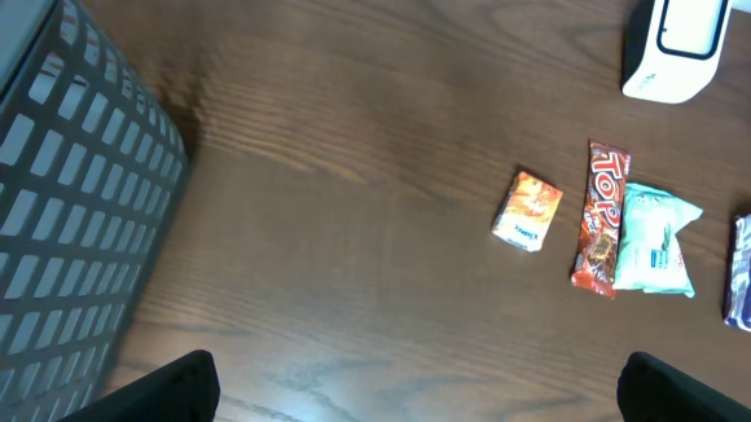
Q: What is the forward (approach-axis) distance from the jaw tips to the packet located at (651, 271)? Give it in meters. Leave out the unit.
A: 0.312
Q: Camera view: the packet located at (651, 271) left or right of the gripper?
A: right
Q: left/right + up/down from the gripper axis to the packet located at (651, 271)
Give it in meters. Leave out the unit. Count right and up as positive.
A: [0.253, -0.170]
